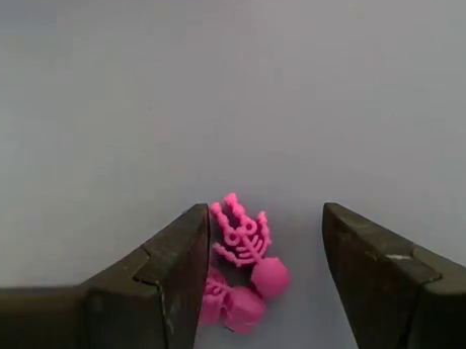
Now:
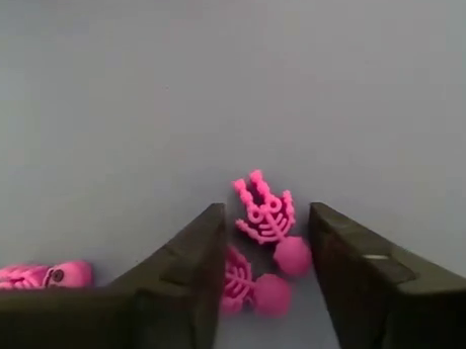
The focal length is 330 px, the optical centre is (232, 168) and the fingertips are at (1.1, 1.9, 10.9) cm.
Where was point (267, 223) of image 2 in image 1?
[244, 245]
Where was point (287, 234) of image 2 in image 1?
[263, 255]
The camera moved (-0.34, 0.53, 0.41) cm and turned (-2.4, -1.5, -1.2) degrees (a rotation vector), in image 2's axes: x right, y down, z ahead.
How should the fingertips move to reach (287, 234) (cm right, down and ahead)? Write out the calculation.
Match in image 1: (263, 255)
Lens distortion: small, but there's too little parallax to triangulate reliably
Depth ≈ 10.0 cm
Right of the camera = (x − centre x) × depth / focal length = (287 − 232) × 10.0 / 330 = 1.7 cm
Down from the camera = (y − centre y) × depth / focal length = (234 − 168) × 10.0 / 330 = 2.0 cm
Offset = (right, down, depth) − fingertips = (1.7, 2.0, 10.0) − (1.1, 1.9, 10.9) = (0.6, 0.1, -0.9) cm
Between the fingers? yes
